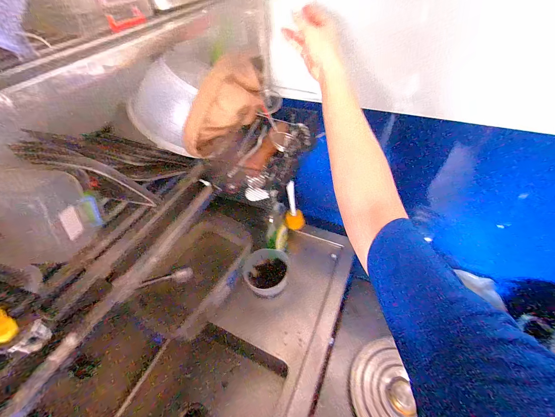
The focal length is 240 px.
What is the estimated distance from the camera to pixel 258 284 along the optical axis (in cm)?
81.7

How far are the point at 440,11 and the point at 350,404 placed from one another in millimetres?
1124

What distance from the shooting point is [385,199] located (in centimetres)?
31.1

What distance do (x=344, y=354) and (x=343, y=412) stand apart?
0.179 metres

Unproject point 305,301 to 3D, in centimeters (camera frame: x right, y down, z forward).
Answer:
(9.4, 31.4, 81.6)

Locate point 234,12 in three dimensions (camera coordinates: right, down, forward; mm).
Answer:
(-89, -400, 495)

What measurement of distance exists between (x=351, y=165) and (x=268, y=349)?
62.0 cm

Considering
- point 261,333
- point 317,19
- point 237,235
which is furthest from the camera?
point 237,235

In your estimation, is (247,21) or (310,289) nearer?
(247,21)

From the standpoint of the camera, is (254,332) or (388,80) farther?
(254,332)

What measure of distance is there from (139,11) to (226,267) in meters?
0.659

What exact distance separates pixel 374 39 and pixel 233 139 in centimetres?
38.3

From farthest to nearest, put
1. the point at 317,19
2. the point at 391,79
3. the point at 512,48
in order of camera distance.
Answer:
the point at 391,79, the point at 317,19, the point at 512,48

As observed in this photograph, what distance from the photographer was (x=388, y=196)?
31.5cm

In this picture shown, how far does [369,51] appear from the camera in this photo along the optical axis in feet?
1.847

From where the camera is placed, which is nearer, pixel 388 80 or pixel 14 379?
pixel 14 379

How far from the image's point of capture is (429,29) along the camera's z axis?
1.382ft

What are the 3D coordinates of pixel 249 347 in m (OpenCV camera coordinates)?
(-0.084, 0.417, 0.726)

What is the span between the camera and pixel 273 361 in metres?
0.701

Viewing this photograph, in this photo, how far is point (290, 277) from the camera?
2.767 feet

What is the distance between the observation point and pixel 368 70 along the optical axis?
59.5 cm

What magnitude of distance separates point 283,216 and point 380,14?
585mm

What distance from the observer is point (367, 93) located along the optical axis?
2.088 feet
